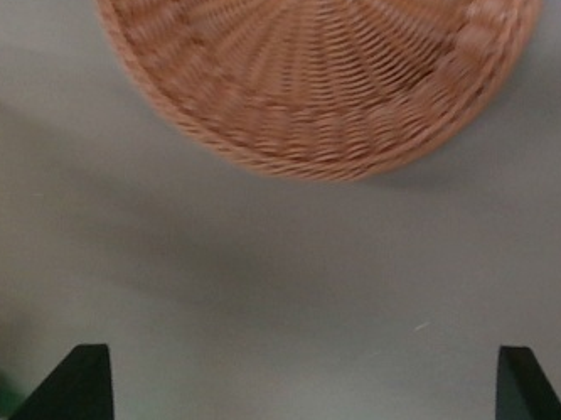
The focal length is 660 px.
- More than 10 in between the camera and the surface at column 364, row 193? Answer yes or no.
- Yes
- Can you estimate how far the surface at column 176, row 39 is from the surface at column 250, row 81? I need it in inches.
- ~2.4 in
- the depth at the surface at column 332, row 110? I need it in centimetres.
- ~46.9 cm
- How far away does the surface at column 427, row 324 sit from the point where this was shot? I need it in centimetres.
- ~53.5 cm
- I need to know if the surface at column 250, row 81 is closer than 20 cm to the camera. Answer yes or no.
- No
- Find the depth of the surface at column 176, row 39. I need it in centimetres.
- ~47.1 cm
